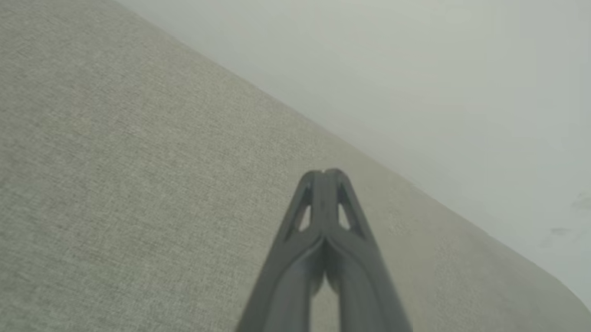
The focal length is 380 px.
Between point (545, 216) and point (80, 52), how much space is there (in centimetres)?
85.8

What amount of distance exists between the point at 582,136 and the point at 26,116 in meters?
0.809

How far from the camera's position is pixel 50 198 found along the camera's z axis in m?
0.211

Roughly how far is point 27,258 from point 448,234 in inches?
15.42

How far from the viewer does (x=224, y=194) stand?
27.8cm

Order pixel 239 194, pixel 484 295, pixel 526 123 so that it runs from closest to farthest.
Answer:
1. pixel 239 194
2. pixel 484 295
3. pixel 526 123

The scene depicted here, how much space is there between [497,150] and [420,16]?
30.2cm

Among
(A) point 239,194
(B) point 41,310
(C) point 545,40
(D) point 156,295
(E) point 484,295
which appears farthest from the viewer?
(C) point 545,40

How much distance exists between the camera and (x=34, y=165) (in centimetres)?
21.9

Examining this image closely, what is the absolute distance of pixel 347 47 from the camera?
1.970ft

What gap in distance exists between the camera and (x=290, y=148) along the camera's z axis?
14.77 inches

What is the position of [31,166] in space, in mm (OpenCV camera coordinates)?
(-142, 0, 218)

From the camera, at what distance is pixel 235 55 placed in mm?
627

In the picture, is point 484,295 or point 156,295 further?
point 484,295

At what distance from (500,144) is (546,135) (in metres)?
0.088

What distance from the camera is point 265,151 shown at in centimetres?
34.5

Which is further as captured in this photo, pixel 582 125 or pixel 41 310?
pixel 582 125

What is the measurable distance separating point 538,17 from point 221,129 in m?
0.531

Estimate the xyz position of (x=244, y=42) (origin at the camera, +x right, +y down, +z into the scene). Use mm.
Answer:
(-81, -200, 614)

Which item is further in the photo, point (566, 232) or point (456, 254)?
point (566, 232)

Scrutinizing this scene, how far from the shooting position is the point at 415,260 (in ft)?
1.140

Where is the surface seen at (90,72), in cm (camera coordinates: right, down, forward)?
(-15.3, -7.1, 29.8)

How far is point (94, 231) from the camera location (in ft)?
0.694
